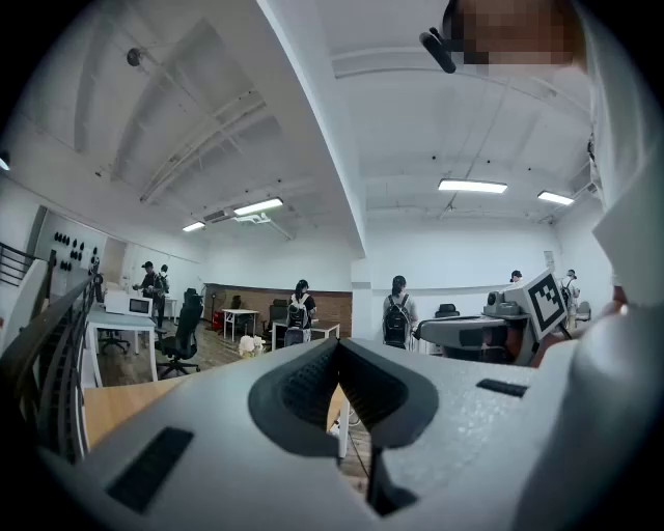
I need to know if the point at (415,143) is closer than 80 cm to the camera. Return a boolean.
False

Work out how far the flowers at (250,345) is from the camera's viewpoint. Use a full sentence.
The distance from the camera to the flowers at (250,345) is 64 cm.

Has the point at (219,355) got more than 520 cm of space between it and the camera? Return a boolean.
False

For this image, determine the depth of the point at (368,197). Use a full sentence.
The distance between the lens and the point at (368,197) is 298 cm.

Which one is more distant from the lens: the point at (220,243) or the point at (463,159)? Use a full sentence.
Of the two, the point at (220,243) and the point at (463,159), the farther is the point at (220,243).

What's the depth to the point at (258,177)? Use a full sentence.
The depth of the point at (258,177) is 262 cm.

